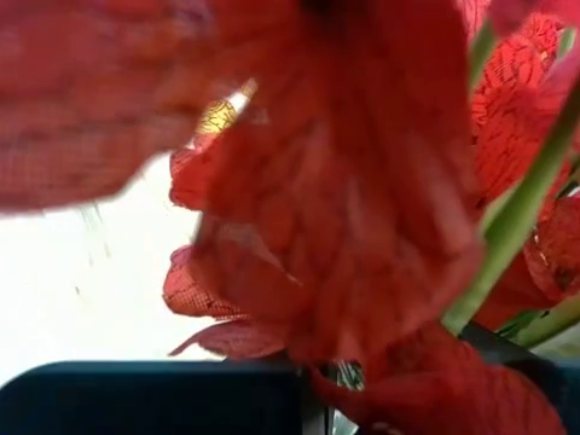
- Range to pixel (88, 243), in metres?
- Approximately 0.383 m
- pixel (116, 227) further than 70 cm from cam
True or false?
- False
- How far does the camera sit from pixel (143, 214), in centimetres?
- Approximately 41.6 cm
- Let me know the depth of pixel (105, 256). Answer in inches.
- Approximately 14.8 in
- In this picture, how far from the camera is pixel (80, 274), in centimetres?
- Approximately 36.0 cm
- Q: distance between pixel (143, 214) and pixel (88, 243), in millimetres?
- Approximately 57 mm
